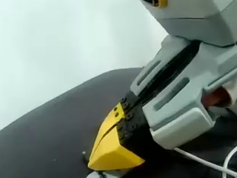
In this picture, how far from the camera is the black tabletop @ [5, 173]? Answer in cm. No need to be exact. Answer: Roughly 14 centimeters.
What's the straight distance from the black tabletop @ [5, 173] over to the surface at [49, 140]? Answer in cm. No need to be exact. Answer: Roughly 8 centimeters in a straight line.
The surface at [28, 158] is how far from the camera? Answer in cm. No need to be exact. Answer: 17 centimeters.
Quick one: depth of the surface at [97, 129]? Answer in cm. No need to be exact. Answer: It's 21 centimeters away.
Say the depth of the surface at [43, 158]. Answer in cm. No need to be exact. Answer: Approximately 16 centimeters.
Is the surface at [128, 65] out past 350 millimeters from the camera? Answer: yes
